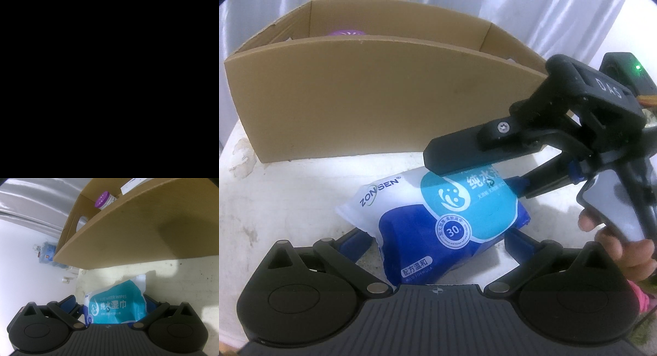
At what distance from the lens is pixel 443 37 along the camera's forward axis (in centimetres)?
36.2

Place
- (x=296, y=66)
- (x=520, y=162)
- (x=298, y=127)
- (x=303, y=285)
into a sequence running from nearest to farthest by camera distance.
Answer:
(x=303, y=285) → (x=296, y=66) → (x=298, y=127) → (x=520, y=162)

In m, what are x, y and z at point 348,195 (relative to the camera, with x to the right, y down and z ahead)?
(-0.087, 0.015, 0.175)

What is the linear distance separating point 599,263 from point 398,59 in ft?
0.62

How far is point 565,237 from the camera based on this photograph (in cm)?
21.9

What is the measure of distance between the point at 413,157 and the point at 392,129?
0.129 ft

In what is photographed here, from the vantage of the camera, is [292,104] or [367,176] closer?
[292,104]

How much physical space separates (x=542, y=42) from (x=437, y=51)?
0.64 metres

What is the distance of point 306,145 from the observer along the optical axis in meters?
0.17

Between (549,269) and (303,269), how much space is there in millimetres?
104

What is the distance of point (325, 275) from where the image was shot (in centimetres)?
6.2

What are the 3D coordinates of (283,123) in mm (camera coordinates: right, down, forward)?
(-150, -53, 144)

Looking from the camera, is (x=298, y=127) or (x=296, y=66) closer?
(x=296, y=66)

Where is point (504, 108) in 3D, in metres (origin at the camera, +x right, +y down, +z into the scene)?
(0.076, -0.084, 0.223)

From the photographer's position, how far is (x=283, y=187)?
0.15 m

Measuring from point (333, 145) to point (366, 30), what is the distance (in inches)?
11.36

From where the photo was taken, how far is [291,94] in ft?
0.42

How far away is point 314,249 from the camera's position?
0.259 feet

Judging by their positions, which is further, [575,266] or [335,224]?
[335,224]

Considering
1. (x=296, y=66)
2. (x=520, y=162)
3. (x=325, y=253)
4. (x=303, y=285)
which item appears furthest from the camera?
(x=520, y=162)

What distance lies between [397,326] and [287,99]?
184 mm

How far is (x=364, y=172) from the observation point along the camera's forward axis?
19.5cm

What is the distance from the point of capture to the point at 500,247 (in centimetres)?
18.8
